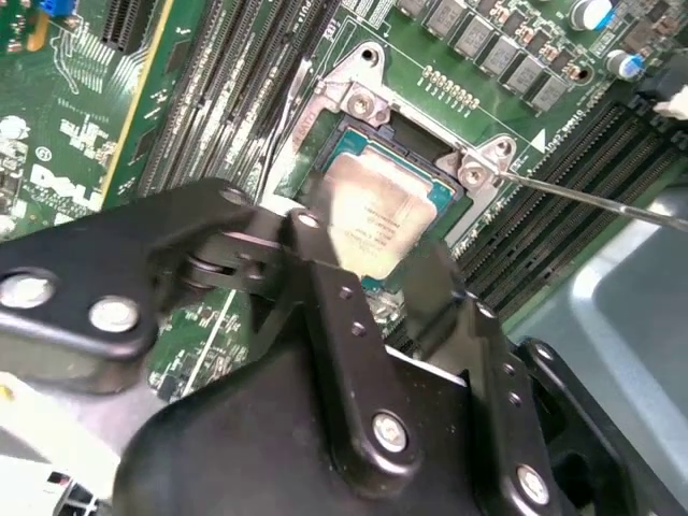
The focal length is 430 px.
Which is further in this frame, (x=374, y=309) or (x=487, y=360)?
(x=374, y=309)

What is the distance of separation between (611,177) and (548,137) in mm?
29

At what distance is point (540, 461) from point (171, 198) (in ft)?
0.291

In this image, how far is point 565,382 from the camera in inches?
4.20

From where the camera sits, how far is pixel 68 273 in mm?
63

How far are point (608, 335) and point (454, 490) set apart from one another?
121mm

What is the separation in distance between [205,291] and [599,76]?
137mm

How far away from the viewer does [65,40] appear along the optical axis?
13.2 cm

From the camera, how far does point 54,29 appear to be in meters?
0.130

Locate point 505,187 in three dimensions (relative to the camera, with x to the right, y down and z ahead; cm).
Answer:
(6.0, -2.5, 15.7)

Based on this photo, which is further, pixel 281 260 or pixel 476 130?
pixel 476 130

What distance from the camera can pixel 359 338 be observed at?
7.7 cm

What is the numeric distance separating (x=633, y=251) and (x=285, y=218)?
13.8 cm

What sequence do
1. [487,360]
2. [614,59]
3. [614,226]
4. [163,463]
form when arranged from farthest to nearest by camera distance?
[614,226], [614,59], [487,360], [163,463]

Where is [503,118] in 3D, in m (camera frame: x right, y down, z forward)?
(0.054, -0.046, 0.143)

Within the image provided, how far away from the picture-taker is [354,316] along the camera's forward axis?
0.081m

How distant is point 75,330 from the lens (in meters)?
0.057

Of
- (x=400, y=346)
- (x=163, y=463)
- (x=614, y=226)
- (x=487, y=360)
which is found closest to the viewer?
(x=163, y=463)

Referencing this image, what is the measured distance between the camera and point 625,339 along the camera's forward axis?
0.492ft

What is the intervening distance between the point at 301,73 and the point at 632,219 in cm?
13.7

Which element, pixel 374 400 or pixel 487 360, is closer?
pixel 374 400

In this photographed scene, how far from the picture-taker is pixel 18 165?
154mm

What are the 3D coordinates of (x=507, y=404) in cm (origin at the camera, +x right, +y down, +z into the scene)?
(3.2, 2.9, 8.2)
